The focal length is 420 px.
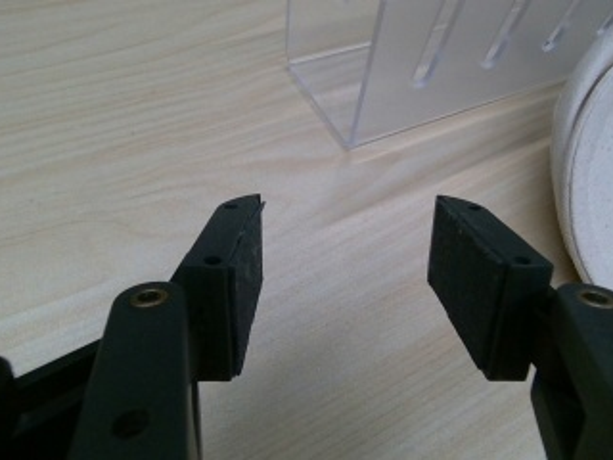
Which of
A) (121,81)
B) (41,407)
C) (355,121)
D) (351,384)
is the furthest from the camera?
(121,81)

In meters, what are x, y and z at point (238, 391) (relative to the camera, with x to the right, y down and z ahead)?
(-0.020, 0.049, 0.125)

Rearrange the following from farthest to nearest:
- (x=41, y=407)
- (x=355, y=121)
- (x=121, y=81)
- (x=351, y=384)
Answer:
(x=121, y=81) → (x=355, y=121) → (x=351, y=384) → (x=41, y=407)

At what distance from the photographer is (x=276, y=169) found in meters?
0.17

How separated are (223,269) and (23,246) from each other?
0.11 m

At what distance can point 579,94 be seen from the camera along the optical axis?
160 mm

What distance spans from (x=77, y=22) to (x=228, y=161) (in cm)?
12.5

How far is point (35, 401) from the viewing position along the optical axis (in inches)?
2.53

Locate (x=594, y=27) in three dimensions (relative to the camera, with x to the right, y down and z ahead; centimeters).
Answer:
(14.0, -9.8, 19.5)

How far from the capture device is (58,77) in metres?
0.19

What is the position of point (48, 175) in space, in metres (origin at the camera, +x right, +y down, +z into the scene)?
(-0.100, -0.021, 0.163)

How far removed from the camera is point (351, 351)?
13.4 centimetres

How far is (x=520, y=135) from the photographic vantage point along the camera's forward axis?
0.656ft

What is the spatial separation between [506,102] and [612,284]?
10.9cm

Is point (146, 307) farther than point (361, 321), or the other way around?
point (361, 321)

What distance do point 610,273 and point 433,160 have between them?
8.1cm

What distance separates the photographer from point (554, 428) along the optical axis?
63 mm

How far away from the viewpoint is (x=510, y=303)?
0.230ft

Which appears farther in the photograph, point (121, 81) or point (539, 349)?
point (121, 81)

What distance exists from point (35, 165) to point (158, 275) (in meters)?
0.07

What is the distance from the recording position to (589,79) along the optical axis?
0.16 m

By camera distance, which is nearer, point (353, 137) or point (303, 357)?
point (303, 357)

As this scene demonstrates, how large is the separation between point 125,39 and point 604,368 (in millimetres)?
237
